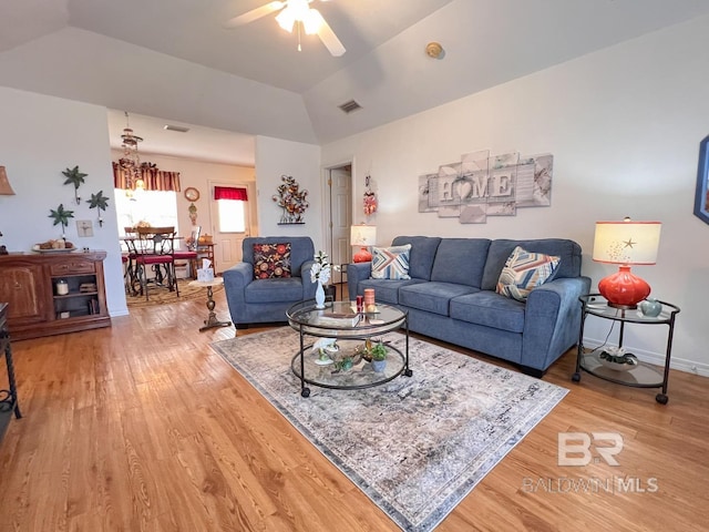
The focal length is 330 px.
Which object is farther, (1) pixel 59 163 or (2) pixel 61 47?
(1) pixel 59 163

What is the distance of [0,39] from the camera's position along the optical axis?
2.74m

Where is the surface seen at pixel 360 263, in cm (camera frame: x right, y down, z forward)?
(7, -3, 380)

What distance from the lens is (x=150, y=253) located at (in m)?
5.39

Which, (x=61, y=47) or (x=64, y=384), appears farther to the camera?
(x=61, y=47)

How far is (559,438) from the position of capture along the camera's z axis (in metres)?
1.64

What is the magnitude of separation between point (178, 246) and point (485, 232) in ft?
19.2

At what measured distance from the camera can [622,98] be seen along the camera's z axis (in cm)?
249

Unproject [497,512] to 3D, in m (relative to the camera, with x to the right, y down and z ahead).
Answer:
(0.54, 0.92, 1.22)

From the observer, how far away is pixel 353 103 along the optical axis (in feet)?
13.9

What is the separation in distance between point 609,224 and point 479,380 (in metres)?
1.28

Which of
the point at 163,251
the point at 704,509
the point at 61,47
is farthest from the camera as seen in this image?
the point at 163,251

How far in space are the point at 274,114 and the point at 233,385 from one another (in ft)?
12.5

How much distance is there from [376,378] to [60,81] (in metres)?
4.21

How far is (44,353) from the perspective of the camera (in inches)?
110

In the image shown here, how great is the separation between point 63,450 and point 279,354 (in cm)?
137

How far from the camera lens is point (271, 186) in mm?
5117

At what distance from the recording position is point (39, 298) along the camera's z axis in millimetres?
3168

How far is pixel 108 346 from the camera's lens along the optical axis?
9.70ft

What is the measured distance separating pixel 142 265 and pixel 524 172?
5196 millimetres

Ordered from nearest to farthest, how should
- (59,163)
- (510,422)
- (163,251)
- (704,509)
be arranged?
(704,509) < (510,422) < (59,163) < (163,251)

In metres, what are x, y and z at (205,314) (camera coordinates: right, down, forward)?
(-1.80, 0.58, 3.96)

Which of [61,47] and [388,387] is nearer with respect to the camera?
[388,387]
